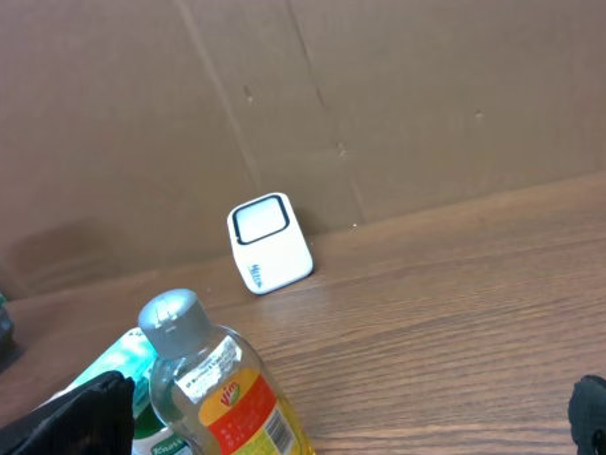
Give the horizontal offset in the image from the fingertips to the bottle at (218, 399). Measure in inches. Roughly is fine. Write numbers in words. Left three inches.
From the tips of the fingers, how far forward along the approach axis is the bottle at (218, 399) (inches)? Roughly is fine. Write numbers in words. Four inches.
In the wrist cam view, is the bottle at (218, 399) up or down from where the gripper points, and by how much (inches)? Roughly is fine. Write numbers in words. Down four inches.
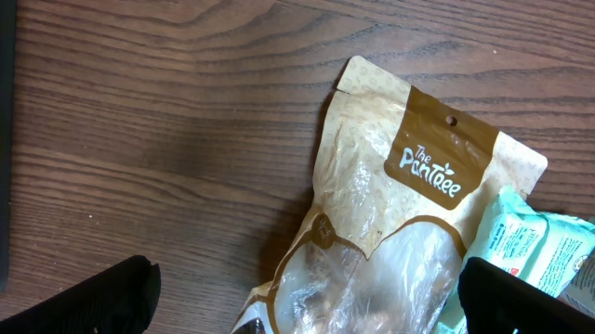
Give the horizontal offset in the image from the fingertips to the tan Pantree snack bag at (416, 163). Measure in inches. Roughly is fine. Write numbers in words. Right three inches.
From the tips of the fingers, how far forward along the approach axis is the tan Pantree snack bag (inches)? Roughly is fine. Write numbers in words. Four inches.
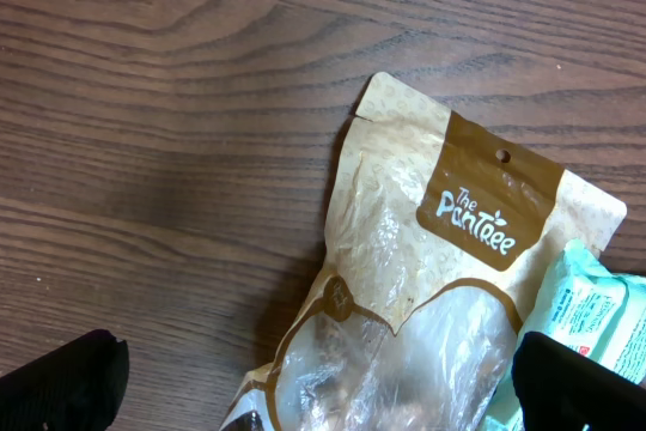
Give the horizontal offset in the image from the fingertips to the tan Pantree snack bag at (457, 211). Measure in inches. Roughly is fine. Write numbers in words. Right three inches.
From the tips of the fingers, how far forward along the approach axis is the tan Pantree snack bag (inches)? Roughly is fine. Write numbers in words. Four inches.
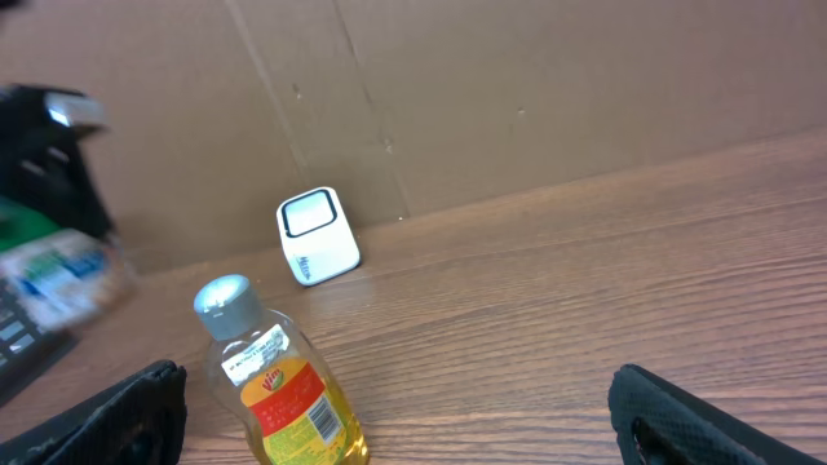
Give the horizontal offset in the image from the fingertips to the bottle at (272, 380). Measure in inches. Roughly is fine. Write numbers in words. Left three inches.
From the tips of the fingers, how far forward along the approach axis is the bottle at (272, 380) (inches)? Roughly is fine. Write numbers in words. Four inches.
